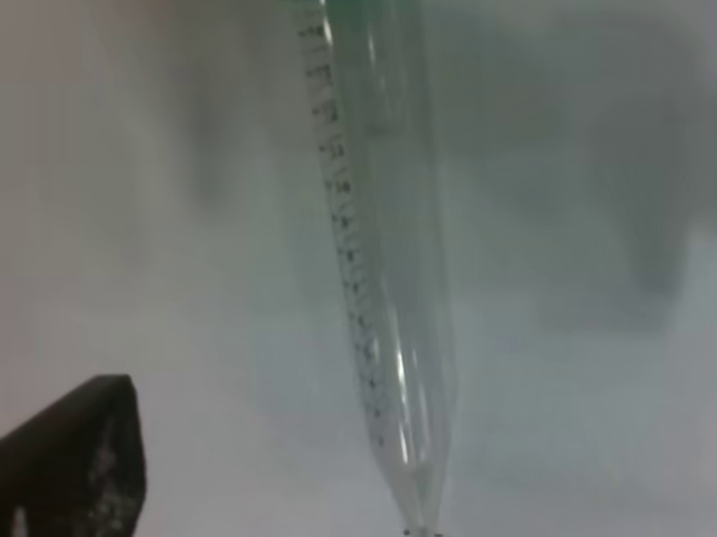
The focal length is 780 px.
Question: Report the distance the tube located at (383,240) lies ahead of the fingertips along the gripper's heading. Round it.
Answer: about 4 centimeters

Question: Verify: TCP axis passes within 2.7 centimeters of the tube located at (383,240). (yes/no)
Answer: yes

